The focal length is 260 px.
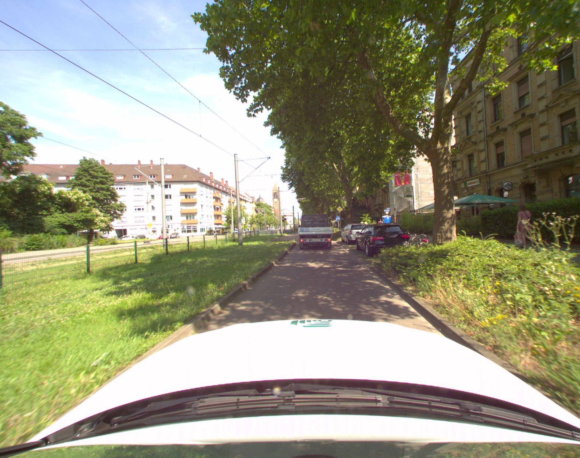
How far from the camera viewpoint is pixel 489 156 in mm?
20905

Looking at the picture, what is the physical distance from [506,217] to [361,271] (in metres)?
9.50

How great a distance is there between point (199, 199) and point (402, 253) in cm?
7387

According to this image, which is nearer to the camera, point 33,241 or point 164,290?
point 164,290

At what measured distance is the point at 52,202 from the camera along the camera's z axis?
3812 cm

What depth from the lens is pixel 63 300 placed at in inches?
257

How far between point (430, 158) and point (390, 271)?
3.62m

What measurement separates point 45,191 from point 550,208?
50.1m

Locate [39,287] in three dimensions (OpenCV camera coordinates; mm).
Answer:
(-7448, 1729, 8350)

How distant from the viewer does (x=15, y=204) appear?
35.9m

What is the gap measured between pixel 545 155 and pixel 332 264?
1608cm

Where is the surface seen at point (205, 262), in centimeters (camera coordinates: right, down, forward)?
(-368, 147, 1177)

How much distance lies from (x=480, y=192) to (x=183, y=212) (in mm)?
68230

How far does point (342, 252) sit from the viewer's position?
1418cm

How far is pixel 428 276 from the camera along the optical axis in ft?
17.1

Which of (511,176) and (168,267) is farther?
(511,176)

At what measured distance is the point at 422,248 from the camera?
7.67 metres

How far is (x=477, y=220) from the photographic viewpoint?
51.9 ft

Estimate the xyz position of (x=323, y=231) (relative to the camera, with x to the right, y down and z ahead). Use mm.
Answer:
(2012, 154, 15147)

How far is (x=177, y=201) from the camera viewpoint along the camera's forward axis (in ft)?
240

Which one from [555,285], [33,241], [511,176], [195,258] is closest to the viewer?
[555,285]

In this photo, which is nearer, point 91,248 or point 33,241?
point 91,248

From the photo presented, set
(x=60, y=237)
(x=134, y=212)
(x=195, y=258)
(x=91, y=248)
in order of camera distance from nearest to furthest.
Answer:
(x=91, y=248) < (x=195, y=258) < (x=60, y=237) < (x=134, y=212)
